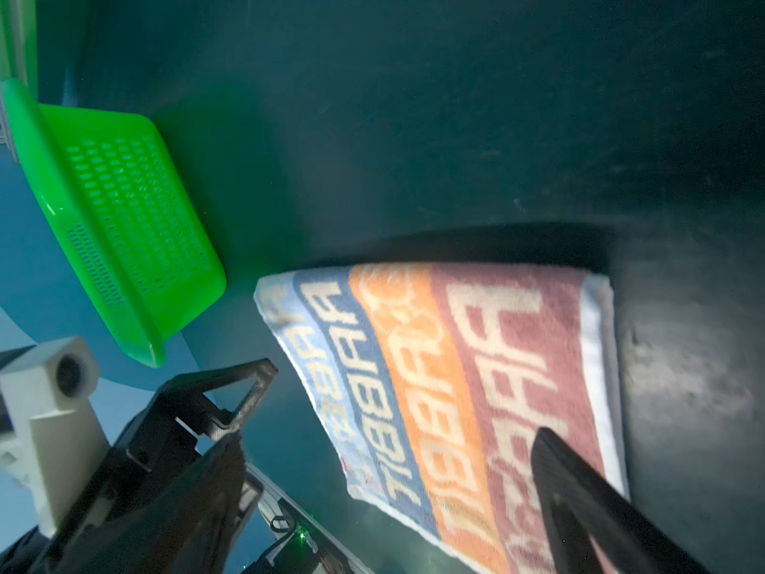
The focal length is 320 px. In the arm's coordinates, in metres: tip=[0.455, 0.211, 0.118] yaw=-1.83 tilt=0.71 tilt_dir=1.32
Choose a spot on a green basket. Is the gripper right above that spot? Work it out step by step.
Green basket: pixel (95, 160)
Going straight down, the gripper lands at: (485, 326)
Offset right in the image ≈ -0.335 m
Offset up in the image ≈ 0.039 m
Image right, in the arm's axes = (cos(yaw), sin(yaw)) = (cos(-1.83), sin(-1.83)) = (-0.256, -0.967)
Image up, in the arm's axes = (-sin(yaw), cos(yaw)) = (0.967, -0.256)
Move = offset right · image right + offset up · image up = -0.335 · (-0.256, -0.967) + 0.039 · (0.967, -0.256) = (0.123, 0.314) m
Target = tip + move = (0.455, 0.211) + (0.123, 0.314) = (0.578, 0.525) m
Distance to move = √(0.123² + 0.314²) = 0.337 m
Lined up (within 0.02 m)? 0.337 ≥ 0.02, so no
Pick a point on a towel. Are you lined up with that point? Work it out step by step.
Towel: pixel (442, 357)
Going straight down, the gripper lands at: (485, 326)
Offset right in the image ≈ -0.022 m
Offset up in the image ≈ -0.032 m
Image right, in the arm's axes = (cos(yaw), sin(yaw)) = (cos(-1.83), sin(-1.83)) = (-0.256, -0.967)
Image up, in the arm's axes = (-sin(yaw), cos(yaw)) = (0.967, -0.256)
Move = offset right · image right + offset up · image up = -0.022 · (-0.256, -0.967) + (-0.032) · (0.967, -0.256) = (-0.025, 0.029) m
Target = tip + move = (0.455, 0.211) + (-0.025, 0.029) = (0.430, 0.240) m
Distance to move = √((-0.025)² + 0.029²) = 0.038 m
Lined up (within 0.02 m)? 0.038 ≥ 0.02, so no
